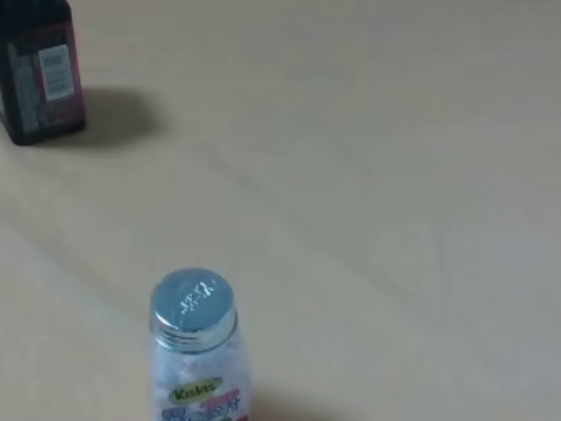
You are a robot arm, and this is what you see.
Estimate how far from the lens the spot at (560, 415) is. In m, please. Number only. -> 0.433
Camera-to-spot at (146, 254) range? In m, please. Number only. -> 0.492
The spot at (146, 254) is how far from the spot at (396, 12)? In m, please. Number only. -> 0.250
